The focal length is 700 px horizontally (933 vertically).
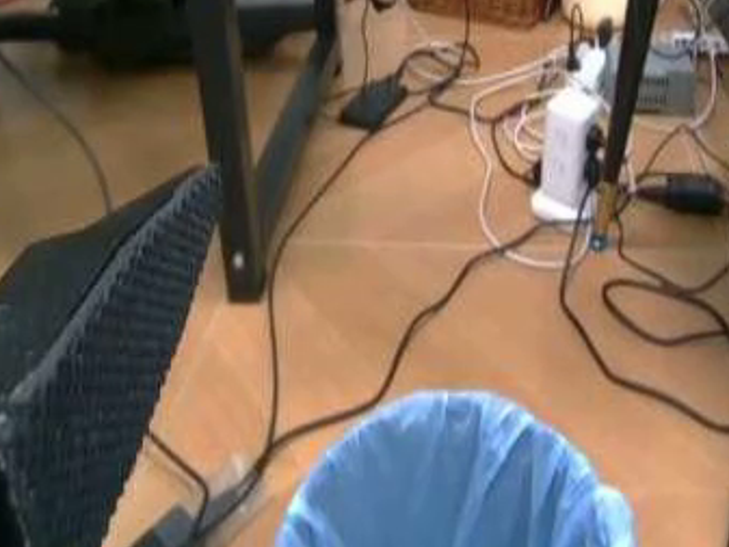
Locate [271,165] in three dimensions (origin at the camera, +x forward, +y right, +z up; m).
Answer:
(1.222, -0.155, 0.141)

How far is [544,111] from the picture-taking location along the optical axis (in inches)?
56.85

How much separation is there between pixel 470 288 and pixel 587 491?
1.939 ft

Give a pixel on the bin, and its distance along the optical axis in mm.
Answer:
[453,530], 575 mm

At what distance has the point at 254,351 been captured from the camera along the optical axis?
101.2cm

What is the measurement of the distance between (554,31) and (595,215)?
0.80 m

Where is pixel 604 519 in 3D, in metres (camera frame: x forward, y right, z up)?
(0.450, 0.157, -0.120)

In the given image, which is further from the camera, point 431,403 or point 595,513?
point 431,403

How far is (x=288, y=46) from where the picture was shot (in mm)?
1819

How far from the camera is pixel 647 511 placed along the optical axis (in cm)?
76.1

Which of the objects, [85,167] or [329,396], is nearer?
[329,396]

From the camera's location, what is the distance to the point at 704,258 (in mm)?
1056

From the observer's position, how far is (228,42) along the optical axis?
929 millimetres

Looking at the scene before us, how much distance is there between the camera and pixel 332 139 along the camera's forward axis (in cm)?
144.2

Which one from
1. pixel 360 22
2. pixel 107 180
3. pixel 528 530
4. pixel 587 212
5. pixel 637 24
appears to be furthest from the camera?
pixel 360 22

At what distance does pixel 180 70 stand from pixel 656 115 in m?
1.15

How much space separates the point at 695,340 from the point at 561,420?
23.3 centimetres

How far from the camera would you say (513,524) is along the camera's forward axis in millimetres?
547
